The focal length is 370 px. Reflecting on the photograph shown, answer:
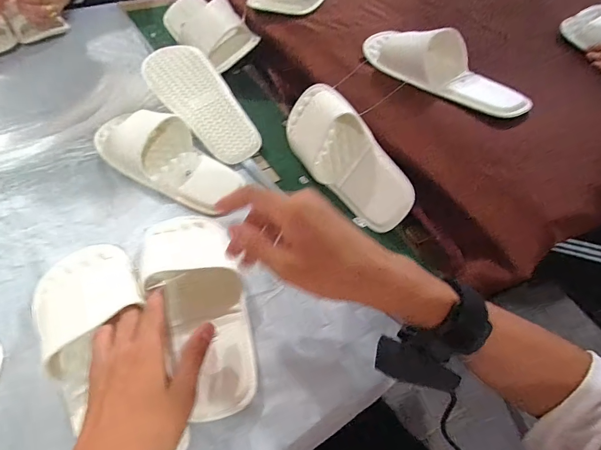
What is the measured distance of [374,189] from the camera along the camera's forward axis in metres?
0.469

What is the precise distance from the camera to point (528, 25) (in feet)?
2.060

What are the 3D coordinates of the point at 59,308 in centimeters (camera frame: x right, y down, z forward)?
(-23.7, 8.3, 36.7)

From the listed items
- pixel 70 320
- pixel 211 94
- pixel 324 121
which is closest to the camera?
pixel 70 320

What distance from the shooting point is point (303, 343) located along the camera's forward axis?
0.378 m

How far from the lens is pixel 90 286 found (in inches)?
15.28

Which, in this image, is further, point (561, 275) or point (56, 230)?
point (561, 275)

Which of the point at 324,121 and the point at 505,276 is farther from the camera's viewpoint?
the point at 324,121

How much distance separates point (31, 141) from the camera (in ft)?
1.741

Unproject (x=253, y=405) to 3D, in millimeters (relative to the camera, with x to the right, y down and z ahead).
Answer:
(-43, 165, 341)

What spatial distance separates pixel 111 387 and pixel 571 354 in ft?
1.157

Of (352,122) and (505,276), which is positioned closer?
(505,276)

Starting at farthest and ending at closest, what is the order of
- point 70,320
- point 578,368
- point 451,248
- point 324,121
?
point 324,121 > point 451,248 > point 70,320 > point 578,368

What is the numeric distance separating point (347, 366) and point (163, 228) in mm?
262

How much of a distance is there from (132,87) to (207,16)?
0.201 meters

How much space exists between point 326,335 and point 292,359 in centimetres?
4.2

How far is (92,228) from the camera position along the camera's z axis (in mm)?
449

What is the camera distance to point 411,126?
492 millimetres

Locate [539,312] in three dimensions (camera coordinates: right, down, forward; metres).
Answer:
(0.524, 0.192, 0.820)

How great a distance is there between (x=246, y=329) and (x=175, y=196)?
8.12 inches

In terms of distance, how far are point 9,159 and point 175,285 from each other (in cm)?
32.6

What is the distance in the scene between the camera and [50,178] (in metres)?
0.491

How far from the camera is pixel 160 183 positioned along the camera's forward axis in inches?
19.17
